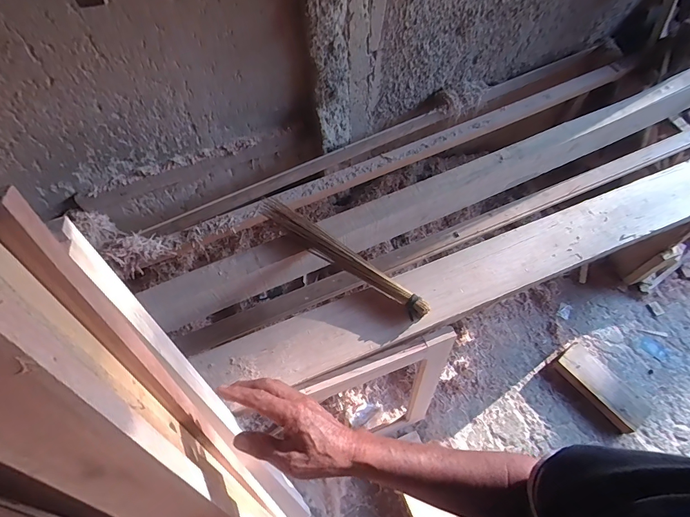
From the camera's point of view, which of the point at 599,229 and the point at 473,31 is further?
the point at 473,31

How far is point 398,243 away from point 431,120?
43.5cm

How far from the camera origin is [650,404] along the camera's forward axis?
136.1 centimetres

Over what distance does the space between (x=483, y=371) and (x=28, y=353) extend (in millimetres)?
1441

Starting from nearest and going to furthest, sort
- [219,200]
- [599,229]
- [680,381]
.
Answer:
[599,229] → [219,200] → [680,381]

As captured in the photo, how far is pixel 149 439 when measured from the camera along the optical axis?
309 mm

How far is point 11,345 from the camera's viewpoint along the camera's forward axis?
201mm

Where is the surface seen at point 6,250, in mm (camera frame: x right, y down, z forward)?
(-223, -5, 248)

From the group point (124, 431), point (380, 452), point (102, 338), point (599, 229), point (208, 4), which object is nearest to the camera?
point (124, 431)

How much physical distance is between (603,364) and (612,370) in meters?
0.046

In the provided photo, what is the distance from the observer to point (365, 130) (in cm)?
122.8

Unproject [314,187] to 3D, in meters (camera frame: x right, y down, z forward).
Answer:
(-0.088, -0.204, 1.082)

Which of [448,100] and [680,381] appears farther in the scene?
[680,381]

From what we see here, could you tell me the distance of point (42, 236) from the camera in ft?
0.878

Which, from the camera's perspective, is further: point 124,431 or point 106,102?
point 106,102

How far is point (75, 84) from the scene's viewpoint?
816 mm

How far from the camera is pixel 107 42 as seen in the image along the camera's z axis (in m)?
0.779

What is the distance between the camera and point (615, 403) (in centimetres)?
133.0

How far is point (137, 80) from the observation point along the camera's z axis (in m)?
0.860

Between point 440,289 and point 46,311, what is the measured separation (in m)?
0.726

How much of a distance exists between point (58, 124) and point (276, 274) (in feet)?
1.976

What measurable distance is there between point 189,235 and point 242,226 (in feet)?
0.453

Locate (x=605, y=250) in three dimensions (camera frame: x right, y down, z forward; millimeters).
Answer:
(610, -19, 885)
